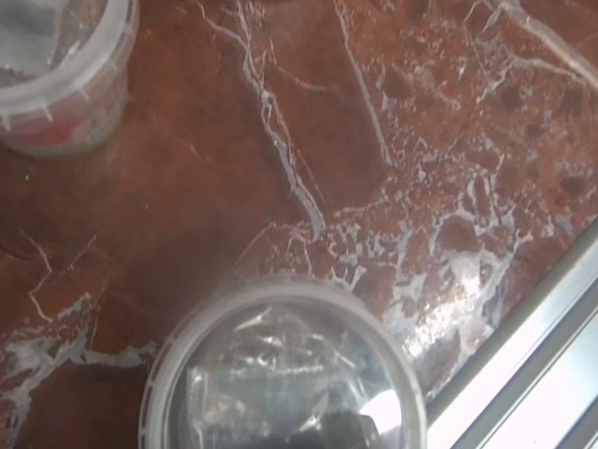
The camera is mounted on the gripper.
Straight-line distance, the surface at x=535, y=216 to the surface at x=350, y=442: 0.14 m.
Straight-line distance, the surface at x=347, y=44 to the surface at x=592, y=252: 0.13 m.
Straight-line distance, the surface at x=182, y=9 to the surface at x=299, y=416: 0.15 m.
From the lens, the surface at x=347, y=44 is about 0.21 m away.
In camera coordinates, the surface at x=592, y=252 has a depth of 0.22 m.
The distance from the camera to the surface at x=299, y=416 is 0.12 m.
